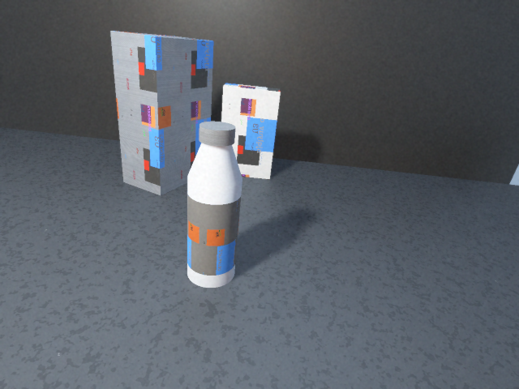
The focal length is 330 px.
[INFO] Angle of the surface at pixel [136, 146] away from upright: 0°
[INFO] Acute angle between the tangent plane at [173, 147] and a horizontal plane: 90°
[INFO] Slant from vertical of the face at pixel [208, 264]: 0°
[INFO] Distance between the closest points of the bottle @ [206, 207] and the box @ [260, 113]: 9.4 inches
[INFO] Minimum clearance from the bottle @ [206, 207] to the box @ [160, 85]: 6.4 inches
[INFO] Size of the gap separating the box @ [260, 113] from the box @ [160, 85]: 0.7 inches
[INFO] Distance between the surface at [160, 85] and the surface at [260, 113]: 6.6 inches
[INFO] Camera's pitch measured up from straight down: 65°
